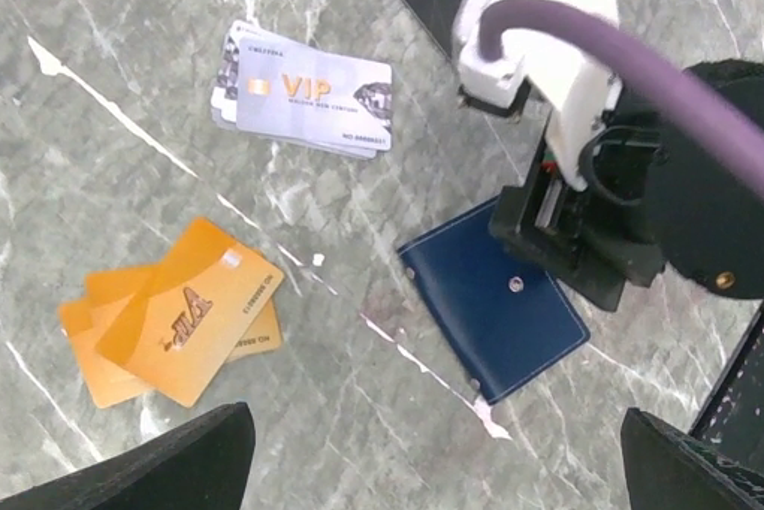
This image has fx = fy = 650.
<question>Seen from the wrist camera, is moving the wallet toward the thin orange-gold card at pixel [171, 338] a move to the right or to the left?</question>
<answer>left</answer>
<question>Is the thin orange-gold card wider than a width of 8 cm?</question>
<answer>no</answer>
